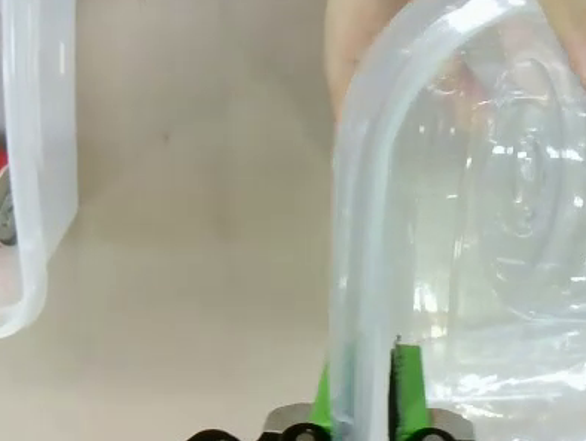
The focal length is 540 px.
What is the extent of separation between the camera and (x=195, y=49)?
278 millimetres

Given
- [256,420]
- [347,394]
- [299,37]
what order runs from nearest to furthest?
[347,394] < [299,37] < [256,420]

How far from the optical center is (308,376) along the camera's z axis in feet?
1.170

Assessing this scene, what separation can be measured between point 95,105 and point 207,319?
15.1 cm

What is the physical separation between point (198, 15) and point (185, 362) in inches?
8.80

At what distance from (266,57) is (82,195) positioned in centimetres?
13.9

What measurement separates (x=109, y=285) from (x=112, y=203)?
5.7 cm

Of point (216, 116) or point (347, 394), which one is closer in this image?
point (347, 394)

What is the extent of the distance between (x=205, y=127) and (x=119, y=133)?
5.2 centimetres

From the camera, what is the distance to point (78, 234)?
0.324 metres

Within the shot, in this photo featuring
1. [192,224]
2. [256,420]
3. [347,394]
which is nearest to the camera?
[347,394]

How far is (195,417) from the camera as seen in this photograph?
1.234 ft

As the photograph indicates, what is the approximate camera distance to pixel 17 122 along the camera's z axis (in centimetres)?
20.2

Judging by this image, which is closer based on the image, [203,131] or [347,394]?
[347,394]

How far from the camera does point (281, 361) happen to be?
35.2 cm

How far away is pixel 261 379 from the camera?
35.9 centimetres

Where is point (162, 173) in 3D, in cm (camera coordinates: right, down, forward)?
(-7.5, -2.7, 30.6)

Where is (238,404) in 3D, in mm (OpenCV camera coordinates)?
(-40, 130, 369)

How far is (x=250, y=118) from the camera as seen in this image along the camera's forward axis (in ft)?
0.954

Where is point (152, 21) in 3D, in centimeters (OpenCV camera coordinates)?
(-7.7, -10.7, 27.3)

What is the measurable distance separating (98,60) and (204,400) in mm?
238

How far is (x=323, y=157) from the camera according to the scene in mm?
297

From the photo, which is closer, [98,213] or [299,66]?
[299,66]
